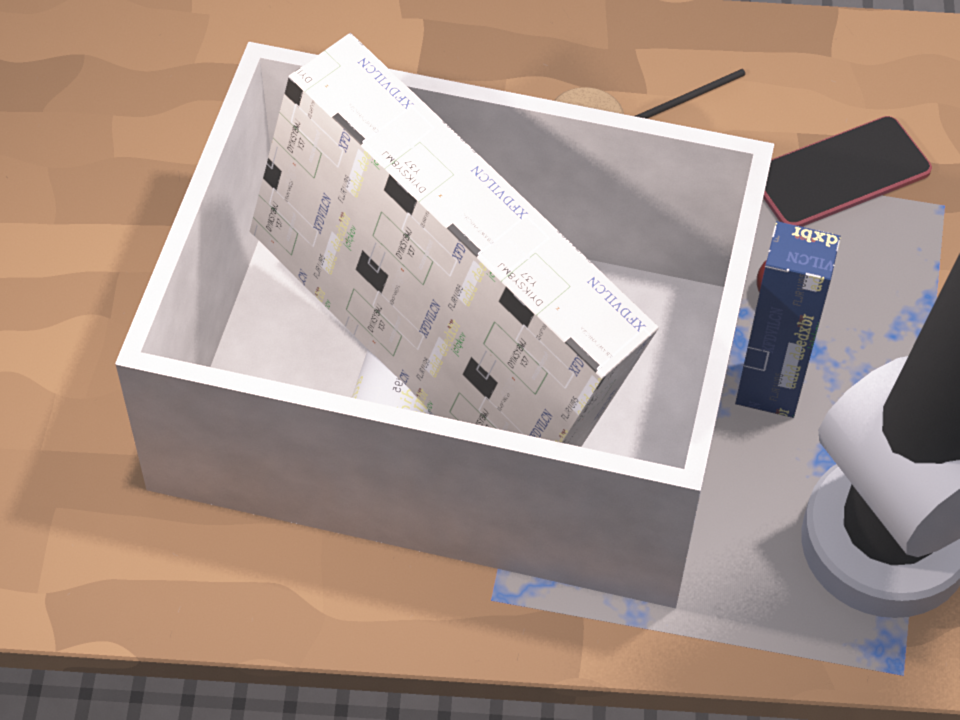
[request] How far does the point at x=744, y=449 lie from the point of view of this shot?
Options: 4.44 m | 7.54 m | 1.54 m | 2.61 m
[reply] 1.54 m
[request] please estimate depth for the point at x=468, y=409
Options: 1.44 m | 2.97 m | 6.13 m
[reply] 1.44 m
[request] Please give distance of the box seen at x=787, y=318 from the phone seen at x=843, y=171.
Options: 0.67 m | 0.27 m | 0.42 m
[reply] 0.27 m
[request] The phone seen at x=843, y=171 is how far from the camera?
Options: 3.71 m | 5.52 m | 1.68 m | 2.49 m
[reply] 1.68 m
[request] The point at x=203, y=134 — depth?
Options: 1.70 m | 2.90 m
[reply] 1.70 m
